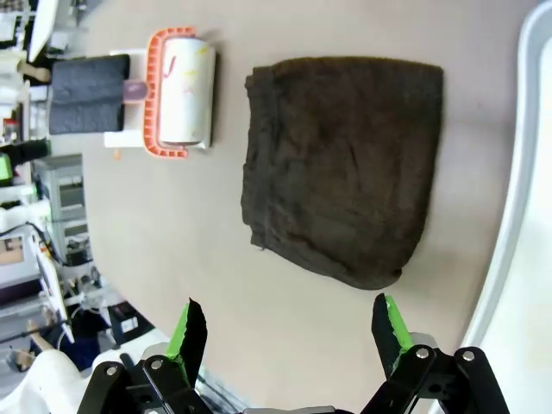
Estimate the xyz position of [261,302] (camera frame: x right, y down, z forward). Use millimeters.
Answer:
(-15, 94, 323)

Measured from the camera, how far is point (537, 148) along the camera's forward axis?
0.468ft

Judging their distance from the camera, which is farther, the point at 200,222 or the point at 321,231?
the point at 200,222

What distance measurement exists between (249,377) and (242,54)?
0.374 metres

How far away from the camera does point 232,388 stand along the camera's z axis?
15.63 inches

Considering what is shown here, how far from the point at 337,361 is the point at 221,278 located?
0.163 meters

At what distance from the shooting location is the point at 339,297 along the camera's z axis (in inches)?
10.29

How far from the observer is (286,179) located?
0.262 meters

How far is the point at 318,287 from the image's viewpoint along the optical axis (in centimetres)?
27.3

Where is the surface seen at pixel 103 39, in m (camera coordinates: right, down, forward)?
(-0.342, -0.343, 0.491)

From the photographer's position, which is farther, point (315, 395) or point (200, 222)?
point (200, 222)

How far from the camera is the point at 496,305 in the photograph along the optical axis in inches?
6.77

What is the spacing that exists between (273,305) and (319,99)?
0.664ft

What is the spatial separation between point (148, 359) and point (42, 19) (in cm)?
162.1

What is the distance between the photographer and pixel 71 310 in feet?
5.741

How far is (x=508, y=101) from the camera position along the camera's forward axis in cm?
15.2

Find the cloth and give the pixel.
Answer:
[345, 165]

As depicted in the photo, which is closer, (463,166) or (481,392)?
(481,392)
